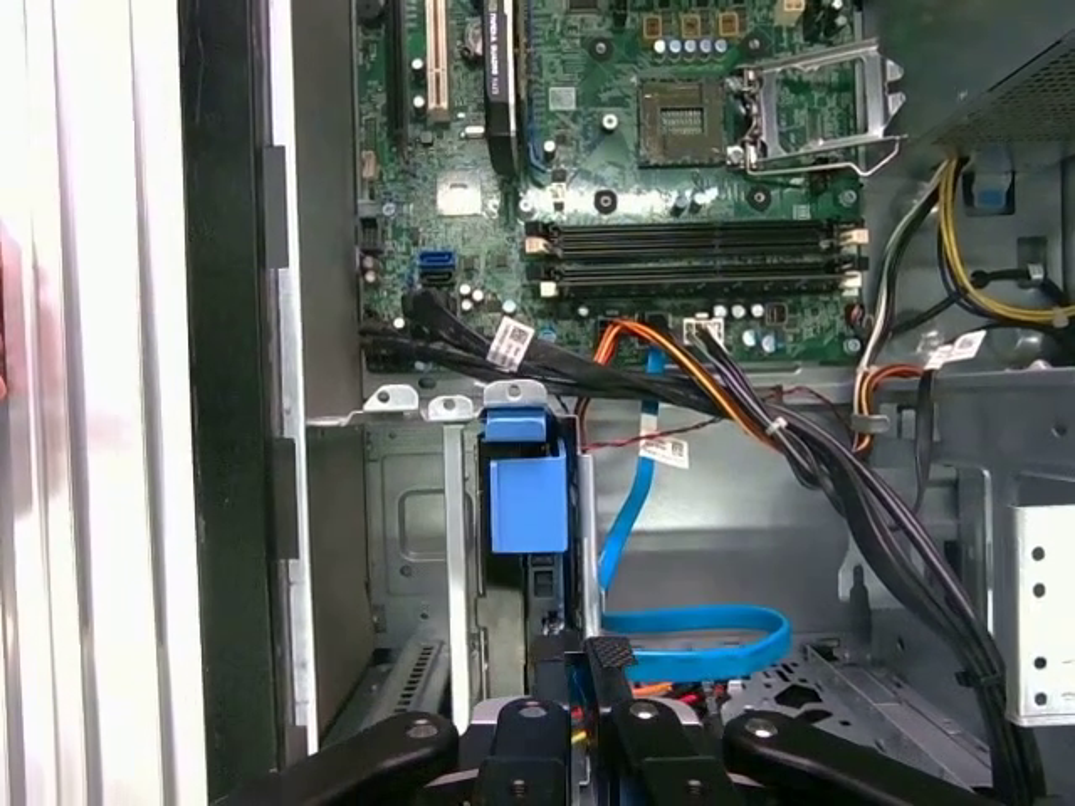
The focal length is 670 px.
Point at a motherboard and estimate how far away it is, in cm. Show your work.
Position in the image: (558, 177)
Edges: (360, 183), (859, 183)
Span in the image = 859 − 360 = 499 px
Real span ≈ 24.4 cm
Distance = focal length × real span ÷ span in the image = 670 × 24.4 ÷ 499 = 32.8 cm
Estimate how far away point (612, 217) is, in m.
0.325
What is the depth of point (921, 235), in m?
0.332
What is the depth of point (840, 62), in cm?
32.2
